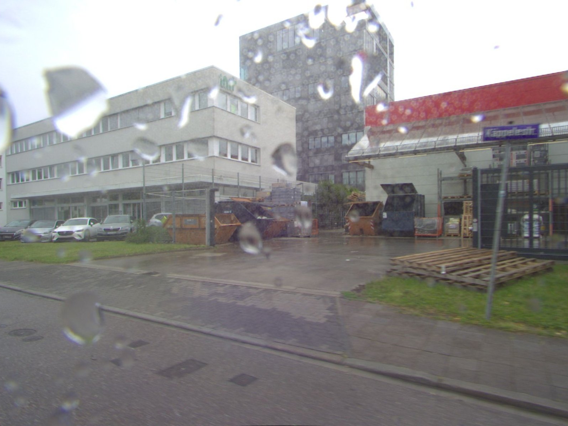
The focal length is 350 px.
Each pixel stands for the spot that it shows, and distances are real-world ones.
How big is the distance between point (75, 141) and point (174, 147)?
1511 cm

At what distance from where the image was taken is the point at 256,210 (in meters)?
20.0

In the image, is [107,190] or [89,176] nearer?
[107,190]

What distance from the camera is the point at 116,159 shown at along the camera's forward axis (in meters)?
34.2

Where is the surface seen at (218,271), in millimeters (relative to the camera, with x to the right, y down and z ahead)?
(-1742, 1503, 9251)

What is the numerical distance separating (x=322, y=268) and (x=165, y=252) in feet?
23.2

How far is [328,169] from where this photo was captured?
214ft

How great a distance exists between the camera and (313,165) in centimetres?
6704

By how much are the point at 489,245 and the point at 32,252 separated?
1682 centimetres

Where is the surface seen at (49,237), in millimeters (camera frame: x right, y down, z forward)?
(-14531, 1481, 21434)

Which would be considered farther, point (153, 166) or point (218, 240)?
point (153, 166)

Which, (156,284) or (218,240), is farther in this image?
(218,240)

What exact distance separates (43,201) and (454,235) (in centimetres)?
4629

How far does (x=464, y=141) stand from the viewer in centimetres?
1830

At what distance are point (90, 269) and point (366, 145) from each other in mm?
20553

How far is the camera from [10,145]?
4534 centimetres

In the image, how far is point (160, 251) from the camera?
13446mm

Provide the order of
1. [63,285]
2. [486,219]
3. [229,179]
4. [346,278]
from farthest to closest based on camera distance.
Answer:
[229,179]
[486,219]
[63,285]
[346,278]

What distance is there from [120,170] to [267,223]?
2024cm

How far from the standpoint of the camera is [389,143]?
24797mm

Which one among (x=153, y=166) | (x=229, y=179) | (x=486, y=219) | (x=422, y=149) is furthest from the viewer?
(x=153, y=166)

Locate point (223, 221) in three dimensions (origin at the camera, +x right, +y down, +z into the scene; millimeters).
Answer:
(-3147, 416, 18123)

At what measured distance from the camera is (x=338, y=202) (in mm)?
37704
